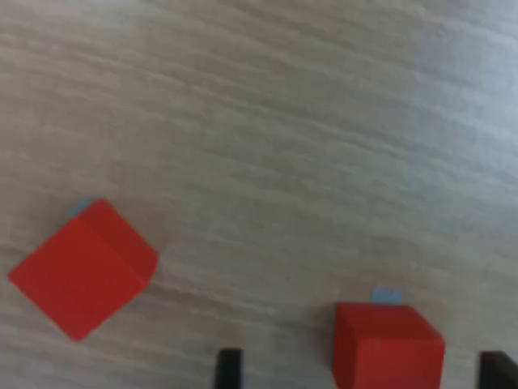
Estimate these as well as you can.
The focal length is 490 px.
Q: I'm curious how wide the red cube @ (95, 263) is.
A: My estimate is 32 mm.
